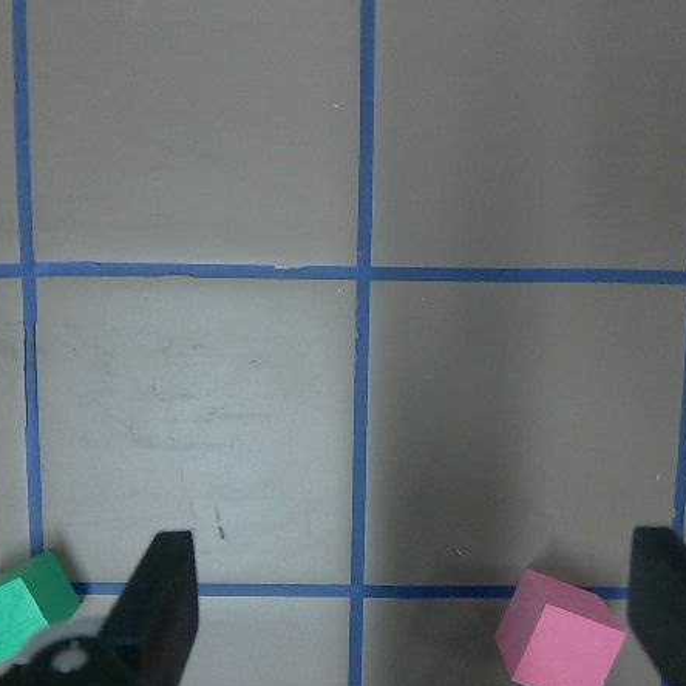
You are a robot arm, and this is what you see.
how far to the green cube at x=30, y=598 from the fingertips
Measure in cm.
41.6cm
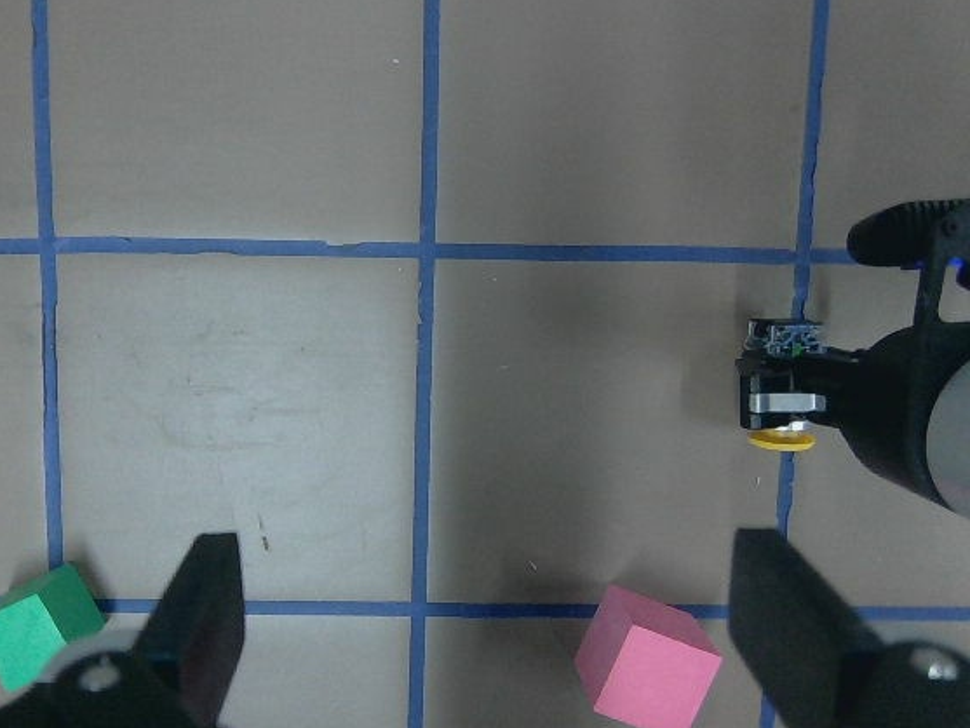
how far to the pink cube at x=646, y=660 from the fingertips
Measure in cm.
37.0cm
